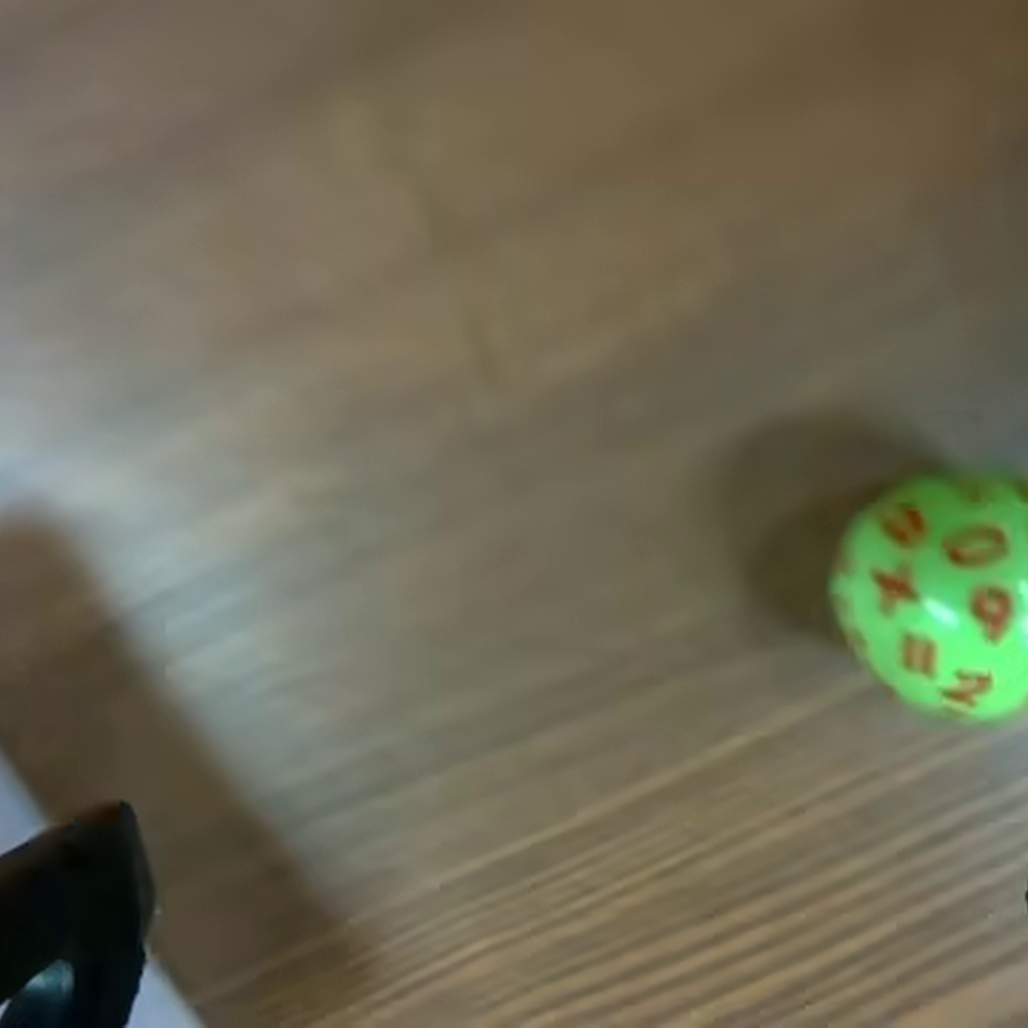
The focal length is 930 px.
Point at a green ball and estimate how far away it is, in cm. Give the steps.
Location: (969, 581)
Endpoints: (970, 475), (970, 718)
Span in pixels = 718 - 475 = 243 px
True span: about 6.0 cm
Depth = focal length * true span / span in pixels = 930 * 6.0 / 243 = 23.0 cm
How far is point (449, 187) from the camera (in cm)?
26.9
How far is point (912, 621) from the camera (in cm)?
22.4
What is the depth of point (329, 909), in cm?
28.9
